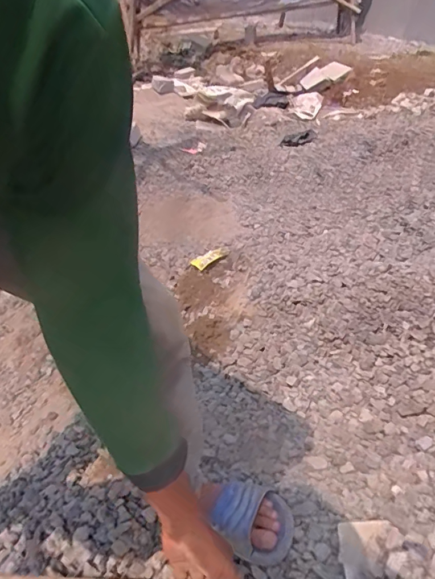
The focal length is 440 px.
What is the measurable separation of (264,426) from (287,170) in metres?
1.838

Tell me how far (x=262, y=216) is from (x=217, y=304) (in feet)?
2.187

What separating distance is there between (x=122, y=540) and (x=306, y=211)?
61.52 inches

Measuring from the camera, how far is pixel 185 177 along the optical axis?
2466mm

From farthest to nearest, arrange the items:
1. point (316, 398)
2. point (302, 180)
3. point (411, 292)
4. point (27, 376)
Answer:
point (302, 180) > point (27, 376) > point (411, 292) > point (316, 398)

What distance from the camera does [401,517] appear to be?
658 millimetres

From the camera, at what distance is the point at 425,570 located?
571mm

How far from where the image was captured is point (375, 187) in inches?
85.39

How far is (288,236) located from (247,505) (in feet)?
3.715

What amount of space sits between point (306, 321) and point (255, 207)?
987 mm

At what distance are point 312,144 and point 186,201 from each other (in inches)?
45.91

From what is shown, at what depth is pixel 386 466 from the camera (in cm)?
80.7

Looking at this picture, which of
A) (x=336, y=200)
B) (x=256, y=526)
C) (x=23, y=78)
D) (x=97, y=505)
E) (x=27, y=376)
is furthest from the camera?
(x=336, y=200)

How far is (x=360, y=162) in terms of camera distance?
246.1 cm

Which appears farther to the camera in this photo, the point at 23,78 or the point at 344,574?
the point at 344,574

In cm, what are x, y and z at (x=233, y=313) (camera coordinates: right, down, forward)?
(4.9, 7.4, 135.1)

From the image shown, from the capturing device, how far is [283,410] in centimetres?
96.6

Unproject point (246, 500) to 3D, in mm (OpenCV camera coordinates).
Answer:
(52, 371, 780)

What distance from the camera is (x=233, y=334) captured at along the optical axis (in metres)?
1.306

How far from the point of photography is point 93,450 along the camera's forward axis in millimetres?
1063

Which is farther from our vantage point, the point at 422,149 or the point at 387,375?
the point at 422,149

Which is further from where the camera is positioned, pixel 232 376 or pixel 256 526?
pixel 232 376

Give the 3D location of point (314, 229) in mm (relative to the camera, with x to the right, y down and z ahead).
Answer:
(393, -245, 1807)
